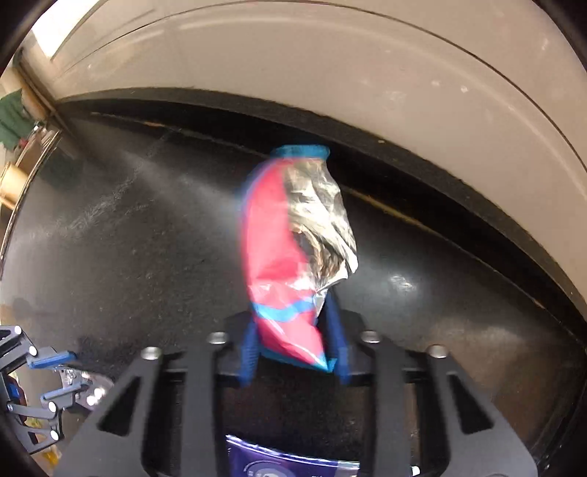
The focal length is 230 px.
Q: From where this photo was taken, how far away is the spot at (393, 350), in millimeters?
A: Around 68 mm.
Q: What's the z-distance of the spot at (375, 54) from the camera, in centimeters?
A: Around 7.1 cm.
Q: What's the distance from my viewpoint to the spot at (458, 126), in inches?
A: Around 3.1 in.
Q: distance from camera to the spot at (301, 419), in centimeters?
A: Around 10.4 cm.
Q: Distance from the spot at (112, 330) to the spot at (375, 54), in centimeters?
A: Around 24.2 cm.
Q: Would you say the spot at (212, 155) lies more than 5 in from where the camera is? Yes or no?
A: Yes.
